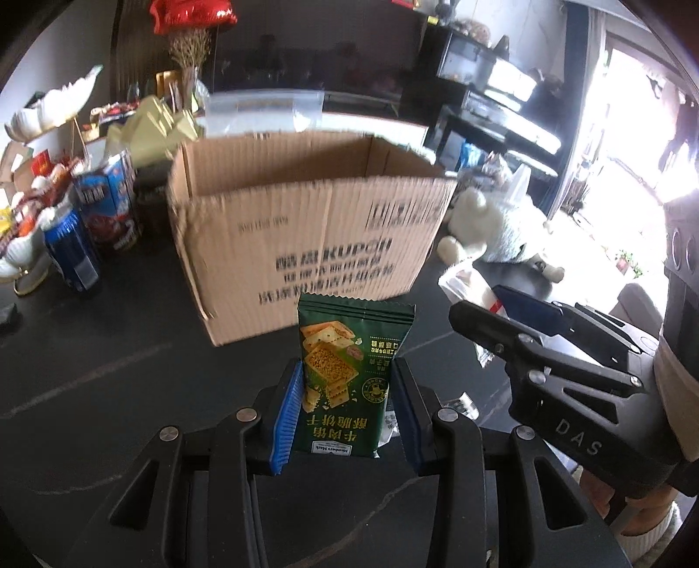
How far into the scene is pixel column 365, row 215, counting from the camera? 19.5 cm
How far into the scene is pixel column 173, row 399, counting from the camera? 19.3 cm
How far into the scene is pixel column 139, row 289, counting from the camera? 25.6 cm
